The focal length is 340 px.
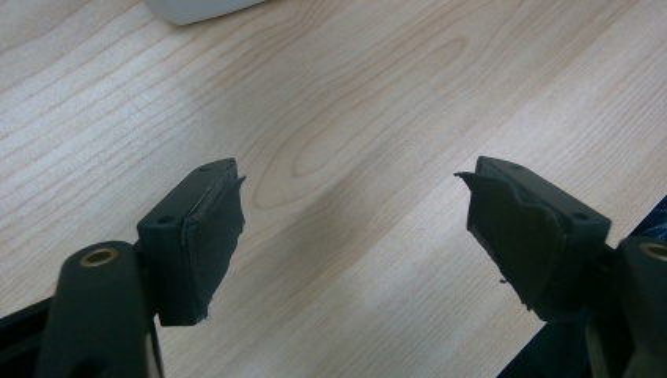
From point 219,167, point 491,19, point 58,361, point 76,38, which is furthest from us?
point 491,19

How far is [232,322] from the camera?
147 millimetres

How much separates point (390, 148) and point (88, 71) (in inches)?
5.45

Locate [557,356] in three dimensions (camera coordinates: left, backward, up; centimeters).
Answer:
(-10.9, -16.6, -8.2)

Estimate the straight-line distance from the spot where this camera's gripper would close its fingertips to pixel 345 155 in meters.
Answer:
0.05

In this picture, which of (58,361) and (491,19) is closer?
(58,361)

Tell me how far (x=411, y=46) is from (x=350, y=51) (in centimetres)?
3.1

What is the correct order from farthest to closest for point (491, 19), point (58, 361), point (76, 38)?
point (491, 19)
point (76, 38)
point (58, 361)

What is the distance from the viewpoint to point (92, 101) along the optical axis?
14.7 cm

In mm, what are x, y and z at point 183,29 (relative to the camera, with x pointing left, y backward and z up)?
(68, -154, 73)

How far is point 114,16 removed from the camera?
0.495 feet

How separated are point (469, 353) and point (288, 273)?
93 mm

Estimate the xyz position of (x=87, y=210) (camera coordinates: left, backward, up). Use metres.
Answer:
(0.104, -0.143, -0.009)

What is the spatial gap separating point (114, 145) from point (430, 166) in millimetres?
142

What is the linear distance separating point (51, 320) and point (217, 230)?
0.130ft

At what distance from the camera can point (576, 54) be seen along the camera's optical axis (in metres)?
0.18

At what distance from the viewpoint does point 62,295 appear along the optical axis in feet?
0.20

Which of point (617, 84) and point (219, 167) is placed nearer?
point (219, 167)

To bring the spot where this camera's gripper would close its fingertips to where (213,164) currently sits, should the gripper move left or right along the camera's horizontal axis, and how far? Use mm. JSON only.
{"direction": "left", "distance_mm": 41}

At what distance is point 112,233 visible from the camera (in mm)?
144

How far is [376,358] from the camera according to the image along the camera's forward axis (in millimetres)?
153

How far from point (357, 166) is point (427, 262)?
5.5cm

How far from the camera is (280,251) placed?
15.2 cm

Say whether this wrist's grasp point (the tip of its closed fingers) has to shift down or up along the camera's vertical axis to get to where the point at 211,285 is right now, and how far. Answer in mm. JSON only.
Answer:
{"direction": "down", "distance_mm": 29}

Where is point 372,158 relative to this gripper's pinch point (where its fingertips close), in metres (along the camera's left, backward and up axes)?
(-0.013, -0.053, 0.010)

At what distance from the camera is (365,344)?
153mm

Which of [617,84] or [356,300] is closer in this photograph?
[356,300]
